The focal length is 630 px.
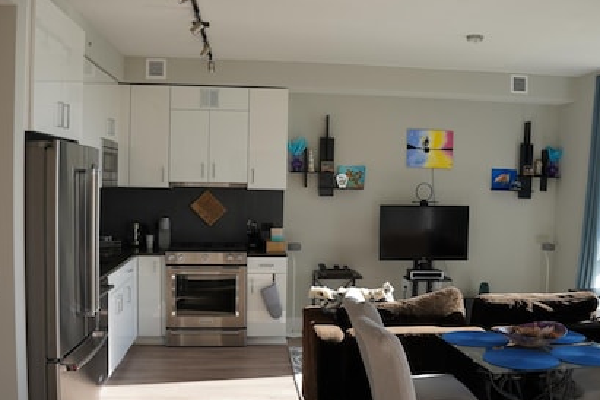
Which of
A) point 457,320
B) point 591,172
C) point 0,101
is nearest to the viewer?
point 0,101

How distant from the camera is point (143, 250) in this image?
6.57 m

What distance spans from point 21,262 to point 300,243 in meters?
4.06

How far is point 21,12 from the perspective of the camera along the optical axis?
3105mm

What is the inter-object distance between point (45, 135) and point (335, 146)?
12.6ft

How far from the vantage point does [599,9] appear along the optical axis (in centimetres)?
421

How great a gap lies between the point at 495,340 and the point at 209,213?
418 centimetres

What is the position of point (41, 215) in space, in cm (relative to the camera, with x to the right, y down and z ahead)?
(-127, 8, 322)

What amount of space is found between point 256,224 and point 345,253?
3.39ft

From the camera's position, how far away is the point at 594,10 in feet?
14.0

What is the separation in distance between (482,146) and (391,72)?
1454 millimetres

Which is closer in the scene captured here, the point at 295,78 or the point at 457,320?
the point at 457,320

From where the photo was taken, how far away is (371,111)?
699 centimetres

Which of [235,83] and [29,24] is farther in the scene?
[235,83]

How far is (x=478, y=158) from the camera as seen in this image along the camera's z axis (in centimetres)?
710

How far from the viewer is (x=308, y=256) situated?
701 centimetres

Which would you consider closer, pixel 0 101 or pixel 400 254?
pixel 0 101

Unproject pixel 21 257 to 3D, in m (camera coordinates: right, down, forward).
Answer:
(-1.34, 0.28, 3.15)

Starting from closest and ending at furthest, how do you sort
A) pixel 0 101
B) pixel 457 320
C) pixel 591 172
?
pixel 0 101, pixel 457 320, pixel 591 172

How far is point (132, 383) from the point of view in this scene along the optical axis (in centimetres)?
518

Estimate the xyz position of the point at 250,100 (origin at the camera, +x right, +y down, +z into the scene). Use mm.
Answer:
(-497, -1013, 6507)

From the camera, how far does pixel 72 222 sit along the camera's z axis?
3.46 m

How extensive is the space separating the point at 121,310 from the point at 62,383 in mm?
2304
